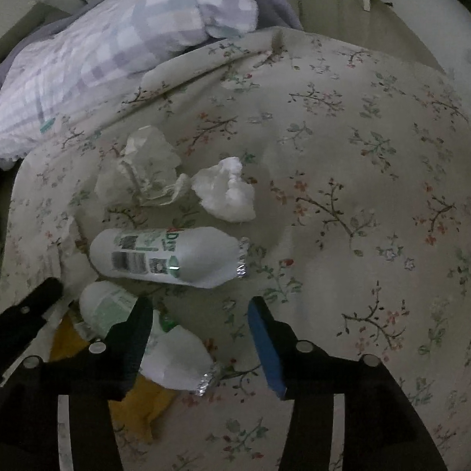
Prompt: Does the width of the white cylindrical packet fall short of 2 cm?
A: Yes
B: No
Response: B

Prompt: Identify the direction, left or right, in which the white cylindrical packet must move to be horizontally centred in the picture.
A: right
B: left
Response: A

